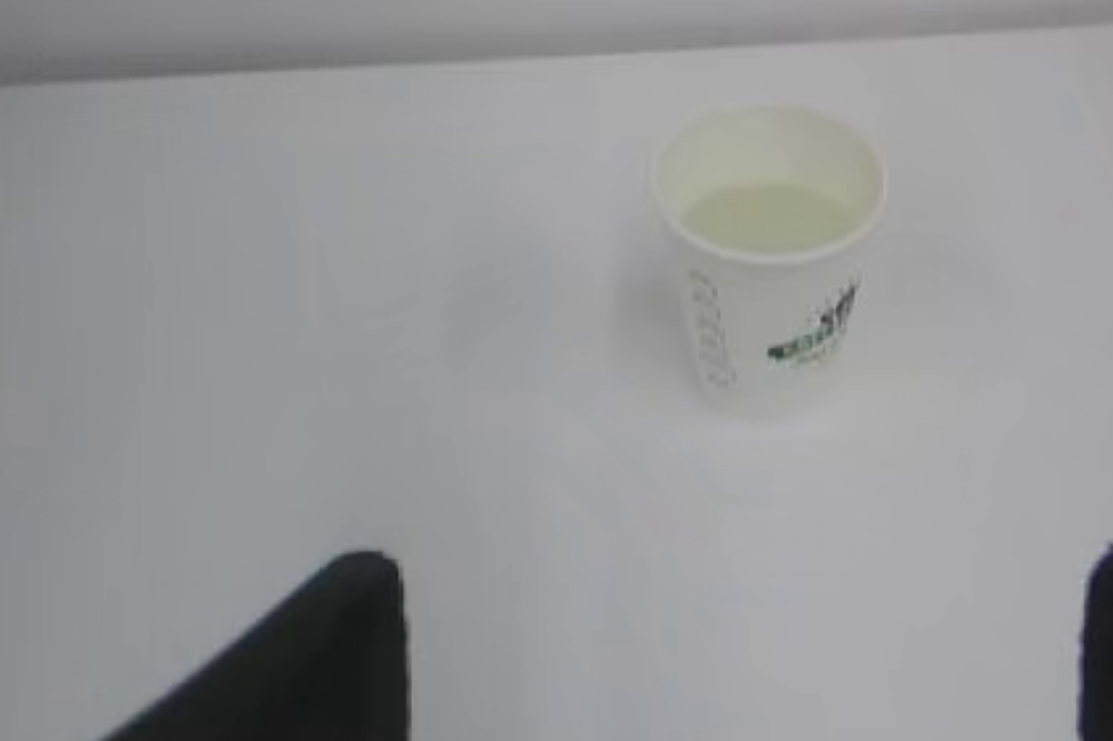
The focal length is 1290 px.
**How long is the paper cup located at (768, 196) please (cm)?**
About 11.3 cm.

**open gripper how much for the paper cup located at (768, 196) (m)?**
I'd estimate 0.073 m.

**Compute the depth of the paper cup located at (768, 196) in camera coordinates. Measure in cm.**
It's roughly 51.8 cm from the lens.

